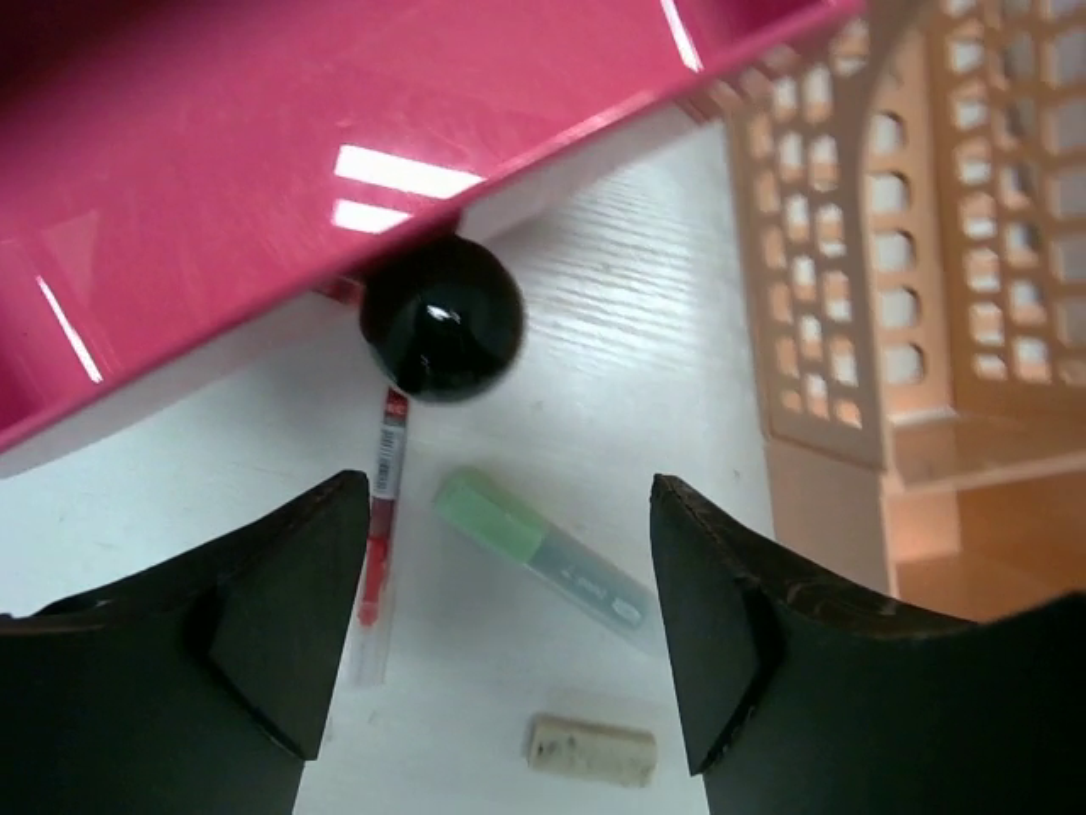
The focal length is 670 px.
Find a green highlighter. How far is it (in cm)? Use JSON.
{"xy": [472, 505], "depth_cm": 26.6}
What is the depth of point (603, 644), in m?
0.289
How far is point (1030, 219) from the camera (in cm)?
22.7
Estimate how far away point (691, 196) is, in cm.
27.0
